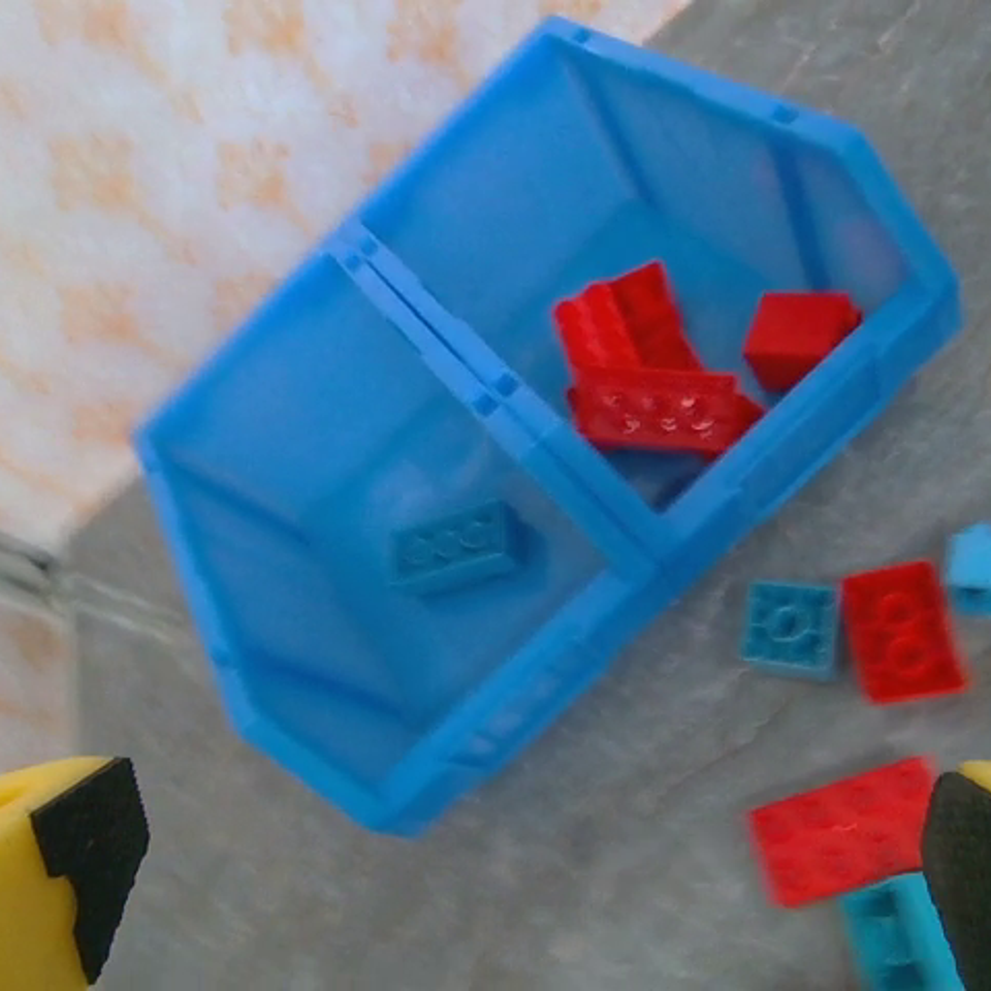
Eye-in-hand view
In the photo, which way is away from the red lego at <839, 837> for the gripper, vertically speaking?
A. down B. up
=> B.
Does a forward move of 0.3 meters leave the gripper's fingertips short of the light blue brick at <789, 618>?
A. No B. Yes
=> A.
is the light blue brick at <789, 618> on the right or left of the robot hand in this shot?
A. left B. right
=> B.
